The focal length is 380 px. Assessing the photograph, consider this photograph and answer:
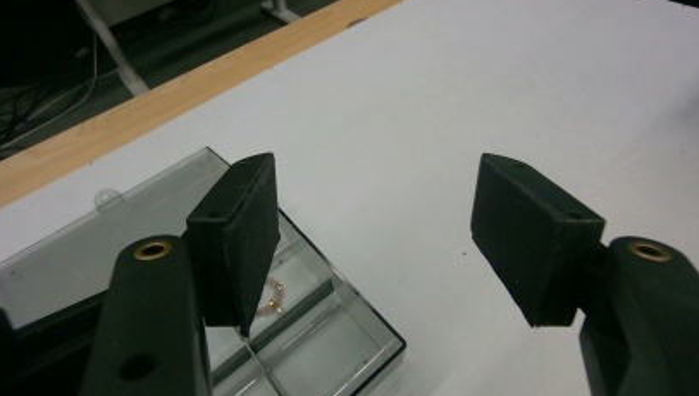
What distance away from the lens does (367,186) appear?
302 millimetres

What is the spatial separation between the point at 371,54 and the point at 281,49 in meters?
0.123

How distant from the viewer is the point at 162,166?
1.100ft

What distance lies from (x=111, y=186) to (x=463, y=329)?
30.8cm

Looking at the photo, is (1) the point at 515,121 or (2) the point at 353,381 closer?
(2) the point at 353,381

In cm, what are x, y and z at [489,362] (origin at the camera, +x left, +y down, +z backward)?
(-8.1, 9.5, -21.4)

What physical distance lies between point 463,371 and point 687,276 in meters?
0.172

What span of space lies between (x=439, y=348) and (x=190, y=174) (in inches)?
9.66

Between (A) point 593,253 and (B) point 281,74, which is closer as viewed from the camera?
(A) point 593,253

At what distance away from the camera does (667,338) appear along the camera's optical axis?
52mm

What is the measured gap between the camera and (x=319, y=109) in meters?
0.367

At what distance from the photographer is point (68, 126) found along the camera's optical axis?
1.500 m

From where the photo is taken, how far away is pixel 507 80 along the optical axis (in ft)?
1.221

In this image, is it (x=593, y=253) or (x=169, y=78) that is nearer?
(x=593, y=253)

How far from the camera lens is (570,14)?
1.434ft

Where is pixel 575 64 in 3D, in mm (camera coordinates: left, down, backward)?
(-231, -136, -379)

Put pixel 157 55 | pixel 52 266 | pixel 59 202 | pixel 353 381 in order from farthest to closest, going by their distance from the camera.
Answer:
pixel 157 55
pixel 59 202
pixel 52 266
pixel 353 381

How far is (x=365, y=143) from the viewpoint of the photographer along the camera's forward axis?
1.092 ft

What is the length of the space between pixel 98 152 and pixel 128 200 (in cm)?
10.4

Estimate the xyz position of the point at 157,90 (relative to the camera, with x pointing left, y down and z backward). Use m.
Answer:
(0.224, -0.126, -0.434)

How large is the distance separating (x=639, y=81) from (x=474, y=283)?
0.914ft

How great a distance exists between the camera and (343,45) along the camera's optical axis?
43.4 cm

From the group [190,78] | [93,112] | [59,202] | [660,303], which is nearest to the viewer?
[660,303]
